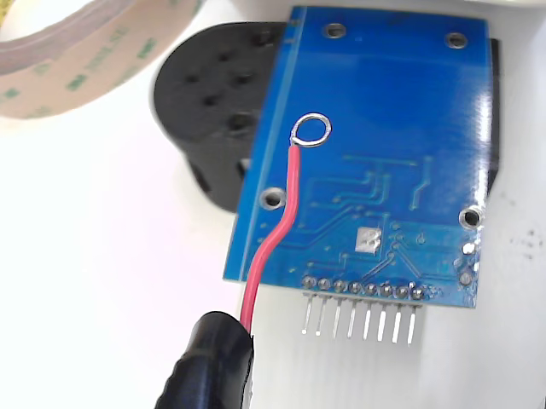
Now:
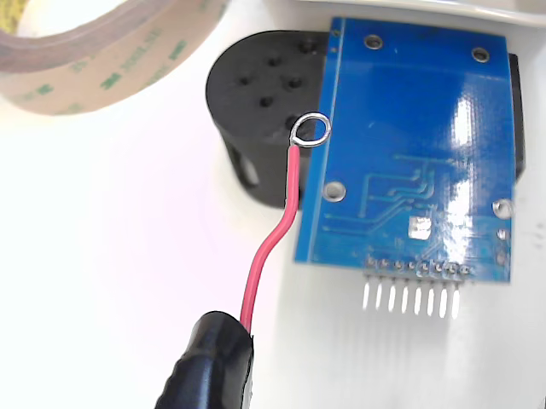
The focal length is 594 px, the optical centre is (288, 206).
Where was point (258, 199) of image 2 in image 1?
[215, 204]
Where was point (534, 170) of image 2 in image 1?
[526, 170]
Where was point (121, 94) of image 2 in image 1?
[90, 96]
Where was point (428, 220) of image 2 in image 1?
[379, 230]
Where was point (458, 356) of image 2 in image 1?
[432, 382]
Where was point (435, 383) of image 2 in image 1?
out of view
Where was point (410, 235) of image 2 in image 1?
[357, 248]
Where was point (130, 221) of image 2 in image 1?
[91, 228]
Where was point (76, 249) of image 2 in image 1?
[39, 256]
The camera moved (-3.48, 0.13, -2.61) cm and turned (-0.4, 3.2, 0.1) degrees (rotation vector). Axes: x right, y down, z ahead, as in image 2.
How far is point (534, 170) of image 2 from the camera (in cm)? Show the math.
Match in image 1: (526, 170)
Lens distortion: too large to triangulate
Depth by eye ≈ 31.1 cm
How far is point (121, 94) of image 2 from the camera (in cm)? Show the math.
Match in image 1: (90, 96)
Lens distortion: too large to triangulate
Depth by eye ≈ 36.0 cm
